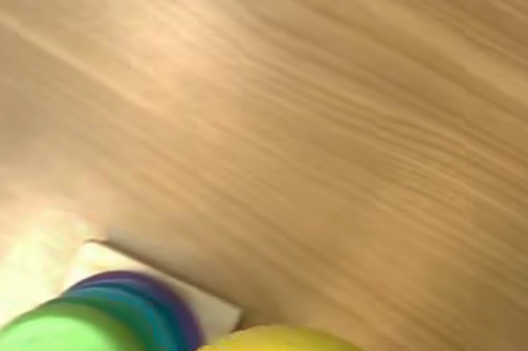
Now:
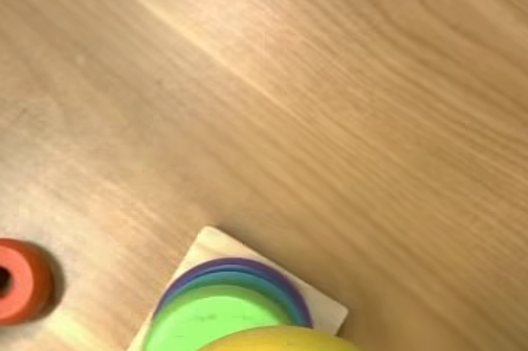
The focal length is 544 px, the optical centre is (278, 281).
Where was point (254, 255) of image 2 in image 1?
[136, 266]
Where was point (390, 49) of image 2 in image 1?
[260, 43]
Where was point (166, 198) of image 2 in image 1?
[50, 217]
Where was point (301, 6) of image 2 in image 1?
[165, 9]
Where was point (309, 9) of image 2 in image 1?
[174, 11]
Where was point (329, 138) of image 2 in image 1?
[207, 139]
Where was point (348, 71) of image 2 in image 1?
[220, 70]
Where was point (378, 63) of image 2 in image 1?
[249, 58]
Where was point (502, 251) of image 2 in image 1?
[395, 233]
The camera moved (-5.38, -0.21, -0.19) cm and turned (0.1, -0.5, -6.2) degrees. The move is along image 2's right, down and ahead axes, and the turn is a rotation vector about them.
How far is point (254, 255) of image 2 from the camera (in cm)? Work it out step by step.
Match in image 1: (136, 266)
Lens distortion: small
With the camera's turn undone = (136, 266) rotated by (-0.1, 0.5, 6.2) degrees = (143, 252)
Disparity in x = 143 - 254 = -111 px
Pixels from centre = 143 - 278 = -135 px
Depth = (focal length × move right - pixels from centre × move ahead) / disparity = (544 × (-5.38) - (-135) × (-0.19)) / (-111) = (-2926.72 - 25.65) / (-111) = -2952.37 / (-111) = 26.6 cm
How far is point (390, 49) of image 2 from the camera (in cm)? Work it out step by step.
Match in image 1: (260, 43)
Lens distortion: small
With the camera's turn undone = (260, 43) rotated by (-0.1, 0.5, 6.2) degrees = (290, 44)
Disparity in x = 290 - 390 = -100 px
Pixels from centre = 290 - 278 = 12 px
Depth = (focal length × move right - pixels from centre × move ahead) / disparity = (544 × (-5.38) - 12 × (-0.19)) / (-100) = (-2926.72 - (-2.28)) / (-100) = -2924.44 / (-100) = 29.2 cm
